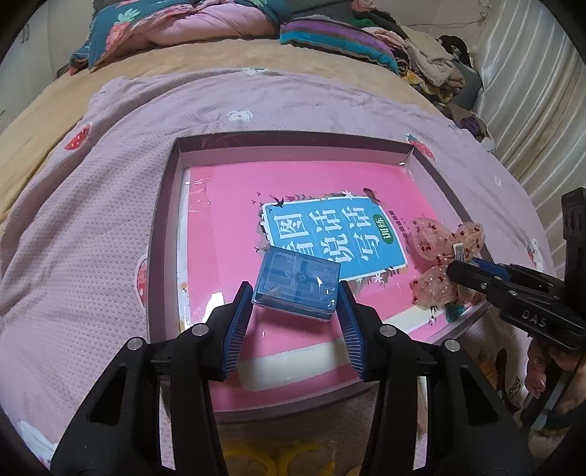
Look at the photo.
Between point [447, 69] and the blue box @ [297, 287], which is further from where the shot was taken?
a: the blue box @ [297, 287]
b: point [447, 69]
b

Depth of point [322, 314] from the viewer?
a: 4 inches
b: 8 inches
a

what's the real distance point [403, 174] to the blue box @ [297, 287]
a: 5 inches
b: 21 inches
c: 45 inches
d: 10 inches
d

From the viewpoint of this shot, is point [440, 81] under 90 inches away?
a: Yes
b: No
a

